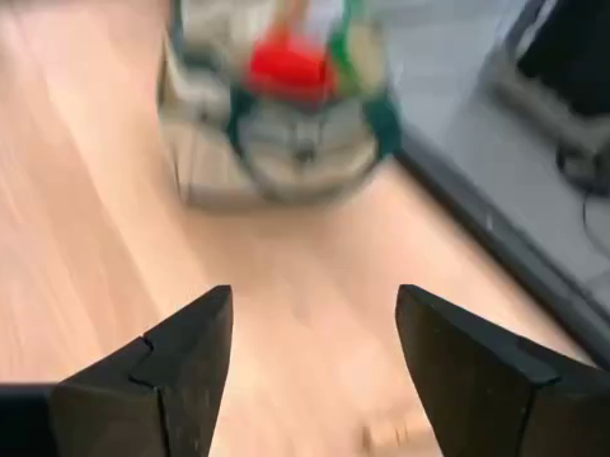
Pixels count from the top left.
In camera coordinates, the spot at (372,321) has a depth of 35.3 cm.
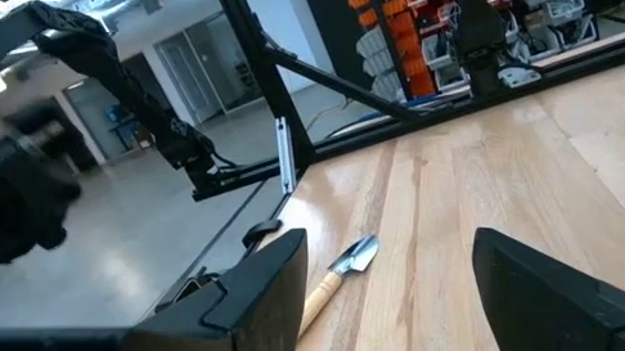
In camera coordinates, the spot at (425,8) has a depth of 234.6 cm.
